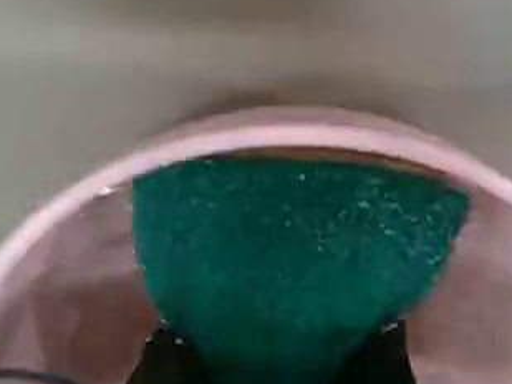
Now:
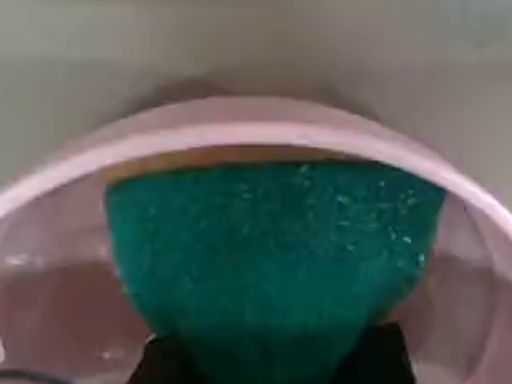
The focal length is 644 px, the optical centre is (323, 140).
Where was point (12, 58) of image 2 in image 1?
[139, 109]
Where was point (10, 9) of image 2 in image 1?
[143, 64]
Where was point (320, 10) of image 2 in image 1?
[424, 76]
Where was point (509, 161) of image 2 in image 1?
out of view
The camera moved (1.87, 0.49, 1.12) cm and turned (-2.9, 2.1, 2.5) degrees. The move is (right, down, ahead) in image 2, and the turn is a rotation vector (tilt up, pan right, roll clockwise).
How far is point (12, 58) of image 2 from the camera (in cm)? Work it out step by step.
Same point in image 1: (139, 109)
Lens distortion: small
Corrected for the turn = (139, 109) rotated by (2.9, -2.1, -2.5) degrees = (111, 84)
Disparity in x = 111 - 12 = 99 px
Pixels from centre = 111 - 323 = -212 px
Depth = (focal length × move right - pixels from centre × move ahead) / disparity = (644 × 1.87 - (-212) × 1.12) / 99 = (1204.28 - (-237.44)) / 99 = 1441.72 / 99 = 14.6 cm
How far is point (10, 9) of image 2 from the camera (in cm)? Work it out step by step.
Same point in image 1: (143, 64)
Lens distortion: small
Corrected for the turn = (143, 64) rotated by (2.9, -2.1, -2.5) degrees = (112, 38)
Disparity in x = 112 - 10 = 102 px
Pixels from centre = 112 - 323 = -211 px
Depth = (focal length × move right - pixels from centre × move ahead) / disparity = (644 × 1.87 - (-211) × 1.12) / 102 = (1204.28 - (-236.32)) / 102 = 1440.6 / 102 = 14.1 cm
